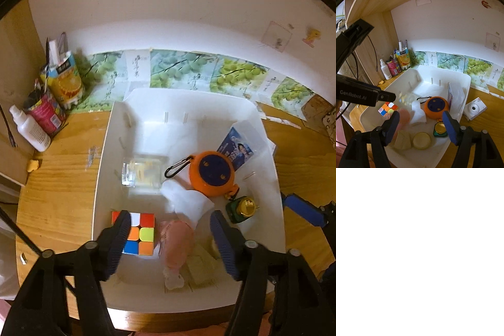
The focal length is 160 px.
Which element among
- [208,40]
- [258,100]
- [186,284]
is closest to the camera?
[186,284]

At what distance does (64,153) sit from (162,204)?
0.230m

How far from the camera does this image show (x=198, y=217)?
22.5 cm

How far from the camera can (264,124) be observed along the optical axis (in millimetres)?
343

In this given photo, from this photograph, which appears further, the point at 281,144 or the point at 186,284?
the point at 281,144

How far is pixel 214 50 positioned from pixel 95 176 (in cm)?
37.0

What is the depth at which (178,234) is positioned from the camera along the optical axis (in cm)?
20.2

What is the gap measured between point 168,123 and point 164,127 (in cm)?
1.2

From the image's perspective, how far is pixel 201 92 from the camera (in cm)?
24.1

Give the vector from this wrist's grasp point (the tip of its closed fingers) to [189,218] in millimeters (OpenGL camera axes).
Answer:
(31, -36, -97)

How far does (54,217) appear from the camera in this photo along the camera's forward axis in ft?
0.755

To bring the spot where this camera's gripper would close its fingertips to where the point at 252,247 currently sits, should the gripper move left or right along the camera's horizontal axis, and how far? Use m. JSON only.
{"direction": "right", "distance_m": 0.041}

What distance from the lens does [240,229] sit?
0.783ft

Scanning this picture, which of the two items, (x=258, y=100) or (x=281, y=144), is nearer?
(x=281, y=144)

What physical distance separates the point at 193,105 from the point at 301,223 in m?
0.348

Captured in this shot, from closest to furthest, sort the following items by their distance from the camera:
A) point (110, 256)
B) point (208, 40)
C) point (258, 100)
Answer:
1. point (110, 256)
2. point (208, 40)
3. point (258, 100)

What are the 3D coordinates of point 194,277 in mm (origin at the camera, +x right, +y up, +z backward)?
(39, -162, -192)

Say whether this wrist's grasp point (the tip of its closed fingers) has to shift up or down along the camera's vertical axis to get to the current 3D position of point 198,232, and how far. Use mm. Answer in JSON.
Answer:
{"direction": "down", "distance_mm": 64}

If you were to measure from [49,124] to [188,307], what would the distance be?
0.406 meters

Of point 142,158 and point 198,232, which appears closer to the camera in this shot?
point 198,232

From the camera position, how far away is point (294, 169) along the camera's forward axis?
0.298 meters

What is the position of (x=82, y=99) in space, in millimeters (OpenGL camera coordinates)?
(-219, 177, -340)

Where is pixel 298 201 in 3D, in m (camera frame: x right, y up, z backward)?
(0.140, -0.034, -0.125)

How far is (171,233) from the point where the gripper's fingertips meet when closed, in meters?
0.091

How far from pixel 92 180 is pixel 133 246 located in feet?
0.489

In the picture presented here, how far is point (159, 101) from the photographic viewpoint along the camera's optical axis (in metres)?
0.262

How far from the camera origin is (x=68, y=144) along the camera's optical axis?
290mm
